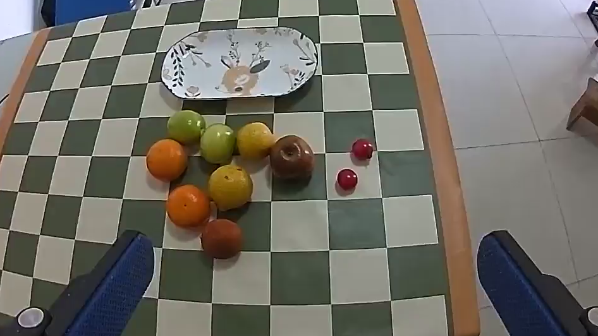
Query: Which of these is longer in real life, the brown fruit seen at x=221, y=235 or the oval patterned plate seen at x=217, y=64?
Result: The oval patterned plate.
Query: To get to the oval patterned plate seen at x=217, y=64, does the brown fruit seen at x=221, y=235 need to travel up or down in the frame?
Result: Up.
